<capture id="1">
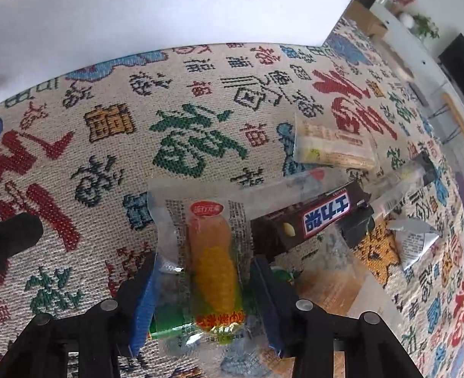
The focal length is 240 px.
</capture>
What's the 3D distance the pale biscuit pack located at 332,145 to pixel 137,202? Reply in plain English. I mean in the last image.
Around 15.9cm.
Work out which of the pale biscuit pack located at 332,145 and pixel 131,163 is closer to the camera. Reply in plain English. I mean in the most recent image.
Pixel 131,163 is in front.
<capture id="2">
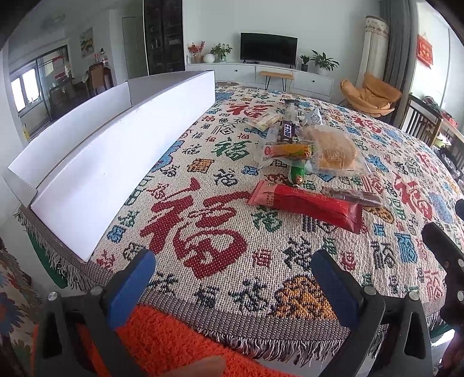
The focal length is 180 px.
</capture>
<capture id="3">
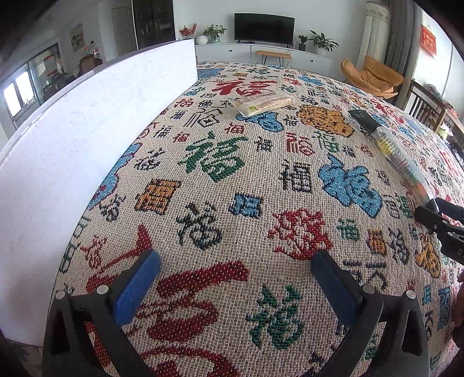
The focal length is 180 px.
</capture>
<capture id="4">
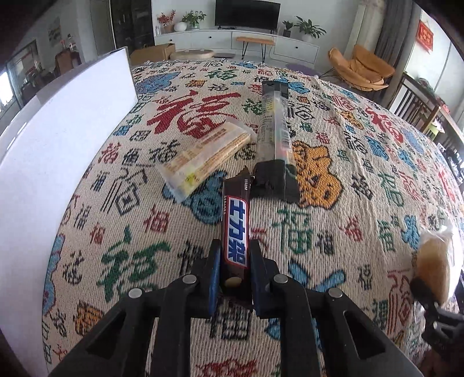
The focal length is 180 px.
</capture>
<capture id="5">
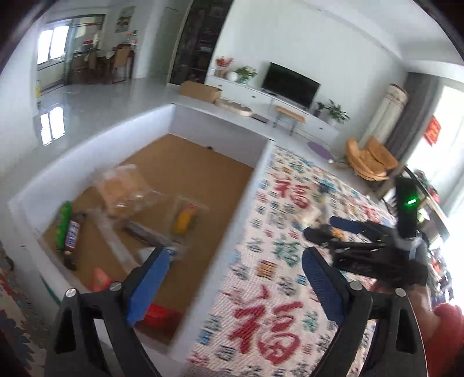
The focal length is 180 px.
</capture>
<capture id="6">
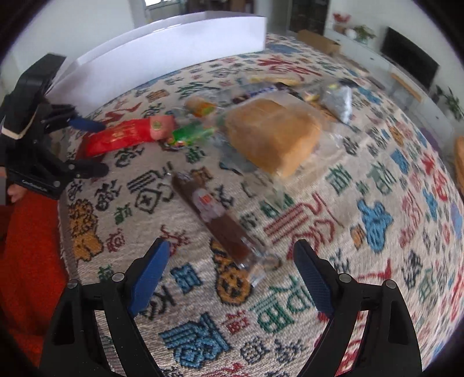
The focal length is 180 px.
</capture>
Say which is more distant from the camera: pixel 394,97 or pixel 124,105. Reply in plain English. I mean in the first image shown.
pixel 394,97
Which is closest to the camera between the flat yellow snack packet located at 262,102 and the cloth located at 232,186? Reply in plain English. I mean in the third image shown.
The cloth is nearer.
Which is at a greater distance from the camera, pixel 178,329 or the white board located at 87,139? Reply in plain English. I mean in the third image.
The white board located at 87,139, by depth.
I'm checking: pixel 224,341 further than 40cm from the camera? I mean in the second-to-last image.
No.
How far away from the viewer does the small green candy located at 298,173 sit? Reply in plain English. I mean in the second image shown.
Roughly 23.3cm from the viewpoint.
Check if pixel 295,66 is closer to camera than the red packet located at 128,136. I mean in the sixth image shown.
No.
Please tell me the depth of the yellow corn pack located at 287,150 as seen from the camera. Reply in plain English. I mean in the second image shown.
Its depth is about 24.5cm.
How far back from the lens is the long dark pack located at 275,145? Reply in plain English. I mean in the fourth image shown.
I'd say 16.3cm.
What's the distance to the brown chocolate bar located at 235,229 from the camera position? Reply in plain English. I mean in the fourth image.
That's 11.0cm.
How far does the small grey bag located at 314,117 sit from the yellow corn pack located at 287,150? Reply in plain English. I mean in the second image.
Estimated: 20.2cm.
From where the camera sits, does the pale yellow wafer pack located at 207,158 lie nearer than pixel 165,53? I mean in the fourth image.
Yes.
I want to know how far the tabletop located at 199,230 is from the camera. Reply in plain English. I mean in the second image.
Somewhere near 19.2cm.
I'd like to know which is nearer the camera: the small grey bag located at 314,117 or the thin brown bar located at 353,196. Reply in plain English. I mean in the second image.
Pretty sure it's the thin brown bar.
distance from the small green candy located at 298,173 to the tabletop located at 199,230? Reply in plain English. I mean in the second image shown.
approx 14.5cm
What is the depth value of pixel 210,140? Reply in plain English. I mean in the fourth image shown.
15.9cm, roughly.
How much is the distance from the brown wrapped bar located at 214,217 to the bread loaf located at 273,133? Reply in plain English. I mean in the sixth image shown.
Somewhere around 8.0cm.
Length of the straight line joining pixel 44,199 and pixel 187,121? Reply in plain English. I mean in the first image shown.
Straight line: 12.1cm.
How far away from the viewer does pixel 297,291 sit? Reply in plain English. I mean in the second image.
The camera is 14.3cm from pixel 297,291.
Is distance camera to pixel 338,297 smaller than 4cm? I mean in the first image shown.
No.
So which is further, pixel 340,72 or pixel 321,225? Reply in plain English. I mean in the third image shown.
The more distant is pixel 340,72.
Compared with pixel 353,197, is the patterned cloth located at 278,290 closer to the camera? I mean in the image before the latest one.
Yes.
